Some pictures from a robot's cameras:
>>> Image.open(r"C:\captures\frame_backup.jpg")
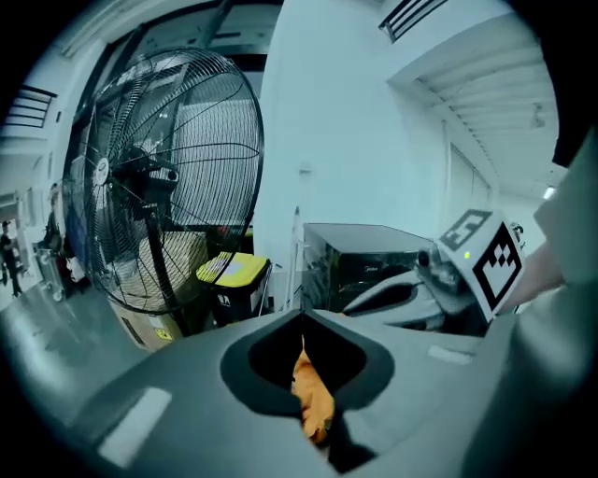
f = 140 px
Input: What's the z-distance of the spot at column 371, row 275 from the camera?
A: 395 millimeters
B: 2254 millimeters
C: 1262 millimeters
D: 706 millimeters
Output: A: 395 millimeters
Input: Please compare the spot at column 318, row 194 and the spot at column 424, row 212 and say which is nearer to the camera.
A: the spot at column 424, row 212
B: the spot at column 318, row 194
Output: B: the spot at column 318, row 194
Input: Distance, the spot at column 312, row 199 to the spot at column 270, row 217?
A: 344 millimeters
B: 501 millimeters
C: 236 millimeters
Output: A: 344 millimeters
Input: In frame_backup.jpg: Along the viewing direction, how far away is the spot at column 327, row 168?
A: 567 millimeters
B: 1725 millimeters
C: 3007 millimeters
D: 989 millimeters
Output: D: 989 millimeters
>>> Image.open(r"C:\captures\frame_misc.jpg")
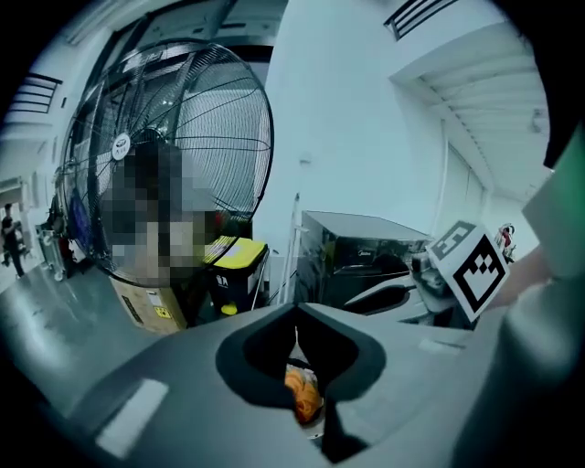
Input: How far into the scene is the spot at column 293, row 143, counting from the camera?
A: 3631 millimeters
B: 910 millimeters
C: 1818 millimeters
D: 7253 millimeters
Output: B: 910 millimeters
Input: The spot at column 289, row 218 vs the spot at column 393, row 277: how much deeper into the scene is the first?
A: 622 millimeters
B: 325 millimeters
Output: A: 622 millimeters
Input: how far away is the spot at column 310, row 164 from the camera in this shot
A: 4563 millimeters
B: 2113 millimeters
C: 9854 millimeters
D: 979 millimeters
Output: D: 979 millimeters
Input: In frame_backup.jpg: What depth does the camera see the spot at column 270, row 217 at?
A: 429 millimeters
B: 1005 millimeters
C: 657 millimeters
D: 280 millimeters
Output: B: 1005 millimeters
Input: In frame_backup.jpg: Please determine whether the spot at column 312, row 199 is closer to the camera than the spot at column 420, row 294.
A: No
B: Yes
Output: A: No
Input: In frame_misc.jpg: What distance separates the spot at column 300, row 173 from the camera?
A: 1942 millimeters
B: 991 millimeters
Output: B: 991 millimeters
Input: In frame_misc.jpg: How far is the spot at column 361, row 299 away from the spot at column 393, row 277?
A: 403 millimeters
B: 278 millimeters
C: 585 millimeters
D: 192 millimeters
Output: A: 403 millimeters
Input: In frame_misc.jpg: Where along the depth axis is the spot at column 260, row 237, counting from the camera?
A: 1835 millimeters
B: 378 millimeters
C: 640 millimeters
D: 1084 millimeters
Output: D: 1084 millimeters
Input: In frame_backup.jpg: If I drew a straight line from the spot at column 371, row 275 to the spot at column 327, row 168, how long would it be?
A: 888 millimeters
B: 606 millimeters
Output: A: 888 millimeters
